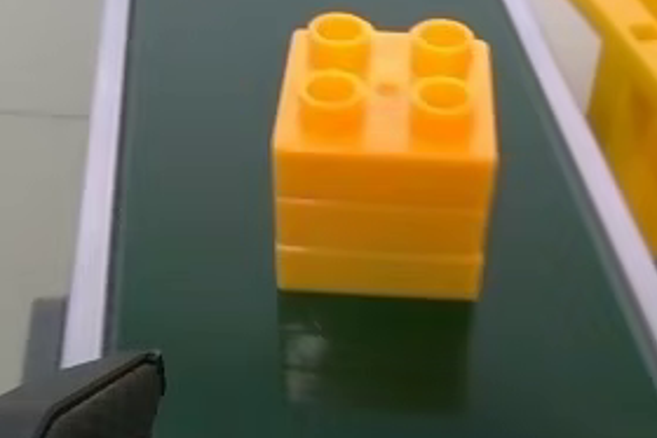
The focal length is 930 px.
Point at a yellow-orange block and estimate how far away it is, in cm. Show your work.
Pixel: (303, 268)
Endpoints: (277, 267), (480, 279)
Size in pixels = √((480 - 277)² + (279 - 267)²) = 203 px
Actual size ≈ 3.0 cm
Distance from the camera = focal length · actual size / size in pixels = 930 · 3.0 / 203 = 13.7 cm
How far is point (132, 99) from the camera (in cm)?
17.0
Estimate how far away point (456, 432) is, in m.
0.125
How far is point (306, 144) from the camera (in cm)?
12.5
